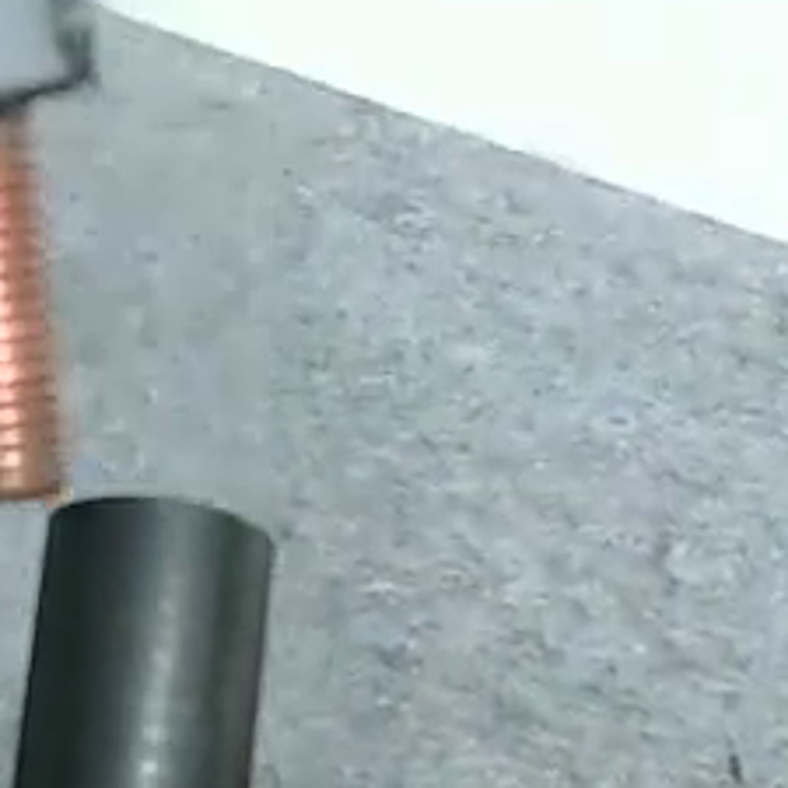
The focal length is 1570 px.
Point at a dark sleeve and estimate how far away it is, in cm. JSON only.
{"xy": [141, 723], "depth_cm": 12.9}
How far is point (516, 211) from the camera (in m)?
0.439
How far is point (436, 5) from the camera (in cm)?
46.1
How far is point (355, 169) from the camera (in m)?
0.449
